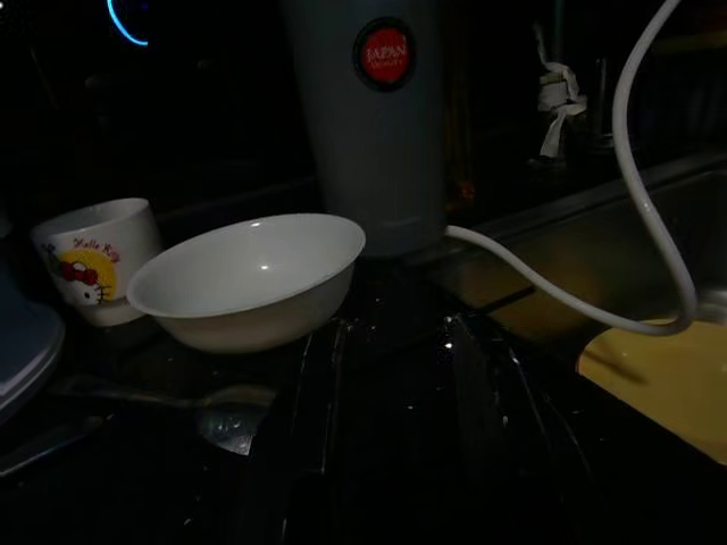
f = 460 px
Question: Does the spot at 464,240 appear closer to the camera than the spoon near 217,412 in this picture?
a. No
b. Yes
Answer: a. No

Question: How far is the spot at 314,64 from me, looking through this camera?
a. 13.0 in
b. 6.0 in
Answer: a. 13.0 in

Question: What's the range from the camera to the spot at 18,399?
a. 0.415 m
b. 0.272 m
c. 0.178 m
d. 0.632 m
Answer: b. 0.272 m

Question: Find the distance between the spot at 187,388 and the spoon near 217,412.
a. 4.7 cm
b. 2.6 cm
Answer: a. 4.7 cm

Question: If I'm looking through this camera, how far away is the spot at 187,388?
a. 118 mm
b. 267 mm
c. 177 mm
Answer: b. 267 mm

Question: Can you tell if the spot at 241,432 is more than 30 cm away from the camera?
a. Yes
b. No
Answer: b. No

